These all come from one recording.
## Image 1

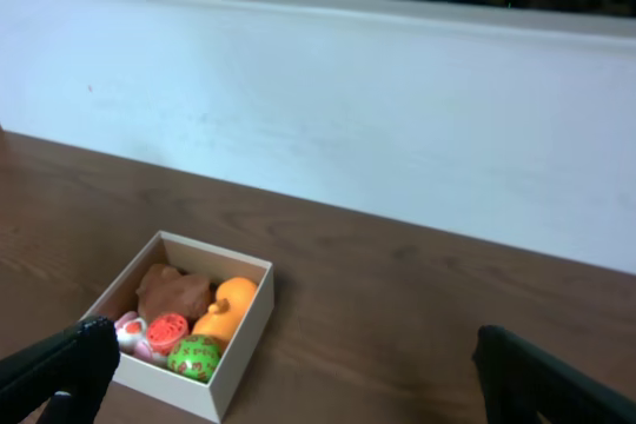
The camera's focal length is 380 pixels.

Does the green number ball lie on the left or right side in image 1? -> left
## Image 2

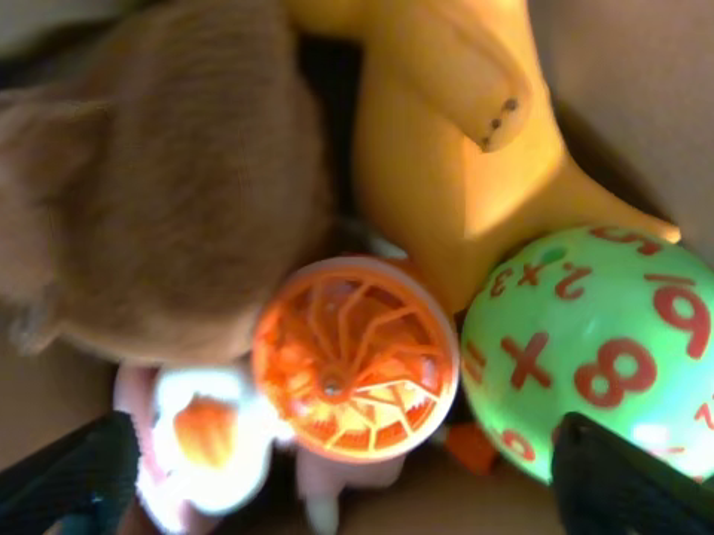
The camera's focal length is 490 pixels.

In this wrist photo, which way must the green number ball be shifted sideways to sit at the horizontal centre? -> left
